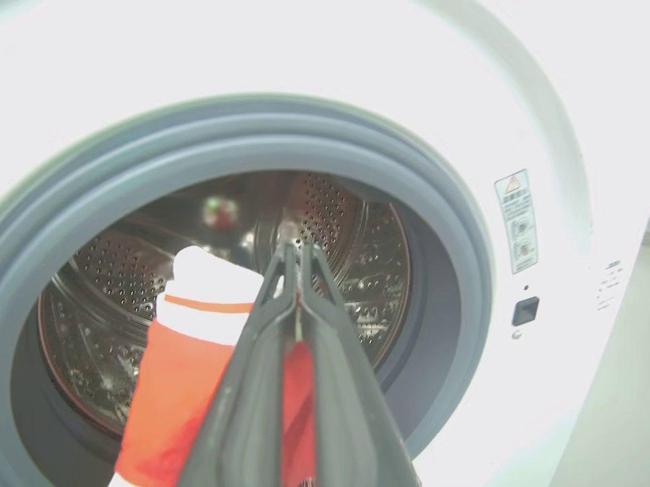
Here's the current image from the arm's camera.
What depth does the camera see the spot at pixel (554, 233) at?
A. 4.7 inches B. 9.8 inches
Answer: B. 9.8 inches
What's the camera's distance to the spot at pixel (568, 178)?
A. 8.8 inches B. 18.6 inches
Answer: A. 8.8 inches
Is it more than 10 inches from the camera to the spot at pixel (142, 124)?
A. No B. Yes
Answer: A. No
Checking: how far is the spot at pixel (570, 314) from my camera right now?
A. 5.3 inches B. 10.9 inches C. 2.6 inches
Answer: B. 10.9 inches
